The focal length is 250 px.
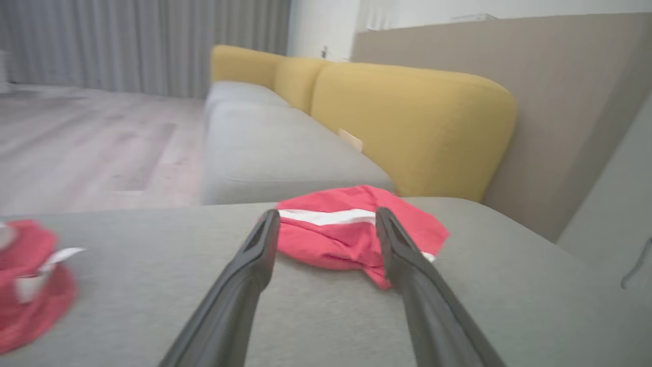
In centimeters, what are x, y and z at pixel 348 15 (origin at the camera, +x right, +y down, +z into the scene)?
(16.1, -131.8, 179.6)

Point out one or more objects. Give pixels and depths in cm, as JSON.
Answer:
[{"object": "garment", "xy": [347, 237], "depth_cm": 31.4}]

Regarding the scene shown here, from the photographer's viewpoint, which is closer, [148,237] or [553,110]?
[148,237]

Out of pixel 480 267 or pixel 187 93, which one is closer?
pixel 480 267

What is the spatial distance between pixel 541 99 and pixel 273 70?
244.6cm

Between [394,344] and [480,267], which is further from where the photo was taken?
[480,267]

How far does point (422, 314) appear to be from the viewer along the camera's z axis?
2.51 inches

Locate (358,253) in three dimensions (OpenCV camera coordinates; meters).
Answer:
(0.039, 0.070, 0.298)

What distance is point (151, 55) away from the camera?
287.2 centimetres

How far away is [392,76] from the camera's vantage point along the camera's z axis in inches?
36.27

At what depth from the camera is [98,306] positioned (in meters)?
0.217

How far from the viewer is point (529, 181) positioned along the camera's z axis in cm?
75.5

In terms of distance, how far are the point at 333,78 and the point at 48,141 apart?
169.6 centimetres

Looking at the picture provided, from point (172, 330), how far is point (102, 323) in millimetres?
60

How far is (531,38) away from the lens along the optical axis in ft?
2.442

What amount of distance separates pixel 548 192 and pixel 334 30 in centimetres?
197.5

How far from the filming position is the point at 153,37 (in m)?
2.803

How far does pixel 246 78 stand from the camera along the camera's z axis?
2567 millimetres
